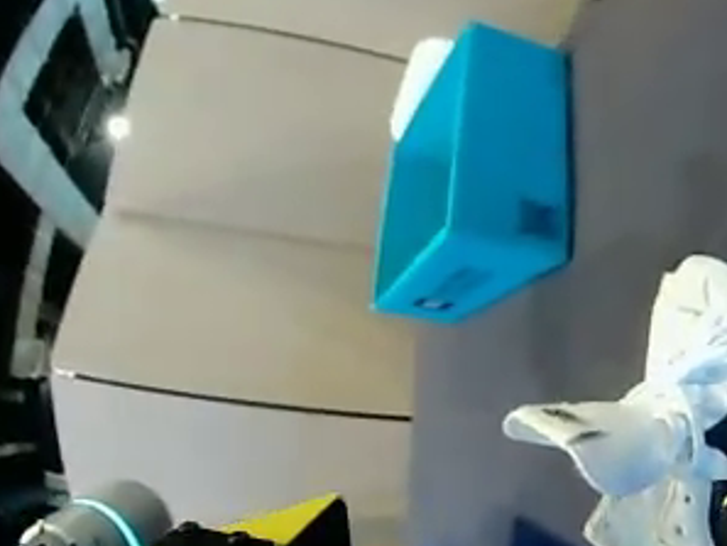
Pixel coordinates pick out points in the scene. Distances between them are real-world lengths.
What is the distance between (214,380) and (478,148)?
56.23 inches

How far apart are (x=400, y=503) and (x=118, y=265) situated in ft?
4.513

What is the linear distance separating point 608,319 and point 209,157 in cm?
184.0

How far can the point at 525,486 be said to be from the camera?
53.1cm

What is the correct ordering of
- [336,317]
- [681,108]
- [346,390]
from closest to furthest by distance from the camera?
[681,108], [346,390], [336,317]

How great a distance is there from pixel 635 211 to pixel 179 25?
207.7 centimetres

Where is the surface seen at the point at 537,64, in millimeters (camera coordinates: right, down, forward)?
(201, -266, 586)

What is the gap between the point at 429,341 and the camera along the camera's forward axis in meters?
0.980

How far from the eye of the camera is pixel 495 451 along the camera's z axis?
624 millimetres

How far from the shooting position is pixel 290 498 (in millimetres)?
1725

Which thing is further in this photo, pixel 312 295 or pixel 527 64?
pixel 312 295

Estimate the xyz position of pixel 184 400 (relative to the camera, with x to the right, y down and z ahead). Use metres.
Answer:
(-0.631, 0.402, 1.654)

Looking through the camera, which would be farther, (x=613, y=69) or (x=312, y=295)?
(x=312, y=295)

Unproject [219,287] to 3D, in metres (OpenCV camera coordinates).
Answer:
(-0.546, 0.045, 1.879)

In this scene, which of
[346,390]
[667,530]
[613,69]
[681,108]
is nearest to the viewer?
[667,530]

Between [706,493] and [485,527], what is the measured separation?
19.15 inches

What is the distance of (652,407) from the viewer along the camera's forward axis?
0.225m

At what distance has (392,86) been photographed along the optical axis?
205.8 centimetres

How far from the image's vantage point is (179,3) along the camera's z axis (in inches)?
73.87

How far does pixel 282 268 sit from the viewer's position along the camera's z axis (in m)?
1.971

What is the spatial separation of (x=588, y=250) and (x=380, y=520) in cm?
159.0

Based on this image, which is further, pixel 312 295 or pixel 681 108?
pixel 312 295

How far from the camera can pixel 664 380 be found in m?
0.231
